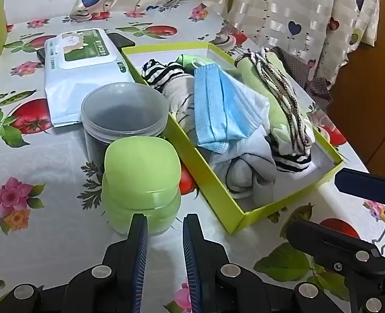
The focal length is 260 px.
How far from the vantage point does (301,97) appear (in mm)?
358

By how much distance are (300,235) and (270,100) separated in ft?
0.47

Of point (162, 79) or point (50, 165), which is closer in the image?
point (50, 165)

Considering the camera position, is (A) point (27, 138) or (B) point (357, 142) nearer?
(A) point (27, 138)

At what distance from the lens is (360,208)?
0.25 m

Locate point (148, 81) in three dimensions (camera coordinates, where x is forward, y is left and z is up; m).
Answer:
(0.272, 0.047, 0.083)

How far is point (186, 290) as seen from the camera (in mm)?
161

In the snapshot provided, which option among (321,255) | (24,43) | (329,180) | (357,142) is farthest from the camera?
(357,142)

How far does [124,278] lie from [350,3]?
0.97 meters

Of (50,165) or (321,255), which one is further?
(50,165)

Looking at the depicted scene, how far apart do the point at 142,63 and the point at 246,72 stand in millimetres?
177

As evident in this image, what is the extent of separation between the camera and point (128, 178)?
145mm

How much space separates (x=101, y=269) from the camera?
3.00 inches

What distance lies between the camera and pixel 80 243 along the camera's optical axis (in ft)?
0.55

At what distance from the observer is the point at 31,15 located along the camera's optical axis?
454mm

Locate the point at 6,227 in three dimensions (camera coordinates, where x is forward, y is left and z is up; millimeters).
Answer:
(158, 146, -57)

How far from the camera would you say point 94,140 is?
18.1 centimetres

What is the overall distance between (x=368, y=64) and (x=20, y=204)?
42.69 inches

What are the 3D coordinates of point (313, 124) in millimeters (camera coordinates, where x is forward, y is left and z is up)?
(337, -175, 46)

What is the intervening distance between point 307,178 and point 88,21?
55.1 centimetres

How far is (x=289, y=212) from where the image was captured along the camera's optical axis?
0.744 feet

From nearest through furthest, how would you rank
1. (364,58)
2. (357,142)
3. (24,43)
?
(24,43), (364,58), (357,142)

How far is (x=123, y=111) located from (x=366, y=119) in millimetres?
990
